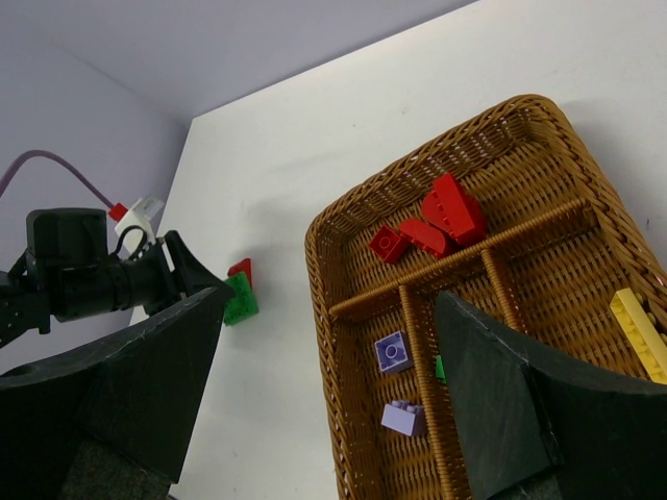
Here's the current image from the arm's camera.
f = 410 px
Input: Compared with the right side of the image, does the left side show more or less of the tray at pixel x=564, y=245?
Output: less
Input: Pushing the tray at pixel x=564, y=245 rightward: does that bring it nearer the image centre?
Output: no
